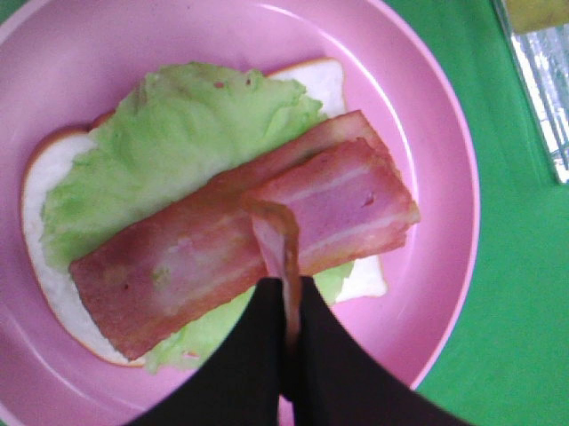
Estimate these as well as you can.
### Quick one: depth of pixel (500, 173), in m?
0.242 m

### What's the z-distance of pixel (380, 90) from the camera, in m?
0.199 m

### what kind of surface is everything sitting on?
plain green surface

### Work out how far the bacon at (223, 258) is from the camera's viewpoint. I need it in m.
0.160 m

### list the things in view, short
pink plate, bread, lettuce, bacon, dark gripper, clear or silvery container, yellowish item

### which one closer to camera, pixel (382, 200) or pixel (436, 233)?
pixel (382, 200)

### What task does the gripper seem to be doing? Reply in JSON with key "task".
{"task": "assembling a sandwich"}

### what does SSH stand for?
Secure Shell

